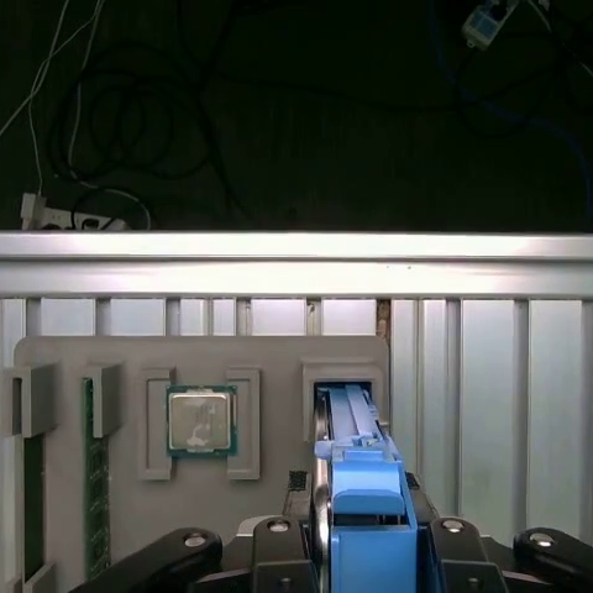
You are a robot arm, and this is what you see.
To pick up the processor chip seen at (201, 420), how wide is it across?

about 3.6 centimeters

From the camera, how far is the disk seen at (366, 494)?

about 11.9 centimeters

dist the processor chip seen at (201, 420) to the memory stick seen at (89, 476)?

about 6.3 centimeters

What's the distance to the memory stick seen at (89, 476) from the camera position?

about 24.8 centimeters

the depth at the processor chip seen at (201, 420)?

about 25.6 centimeters

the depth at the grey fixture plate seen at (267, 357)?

about 26.9 centimeters

